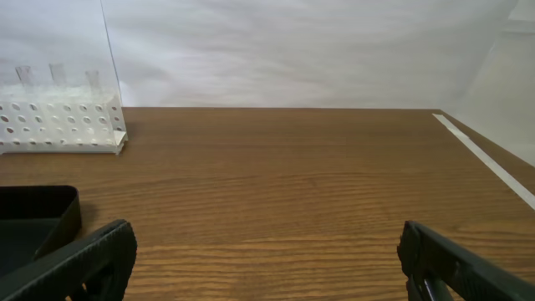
[request] Depth estimate for the black tray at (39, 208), please. (in mm)
[reply] approx. 305 mm
[request] The black tray - right of the hand or not? Return a boolean.
[reply] false
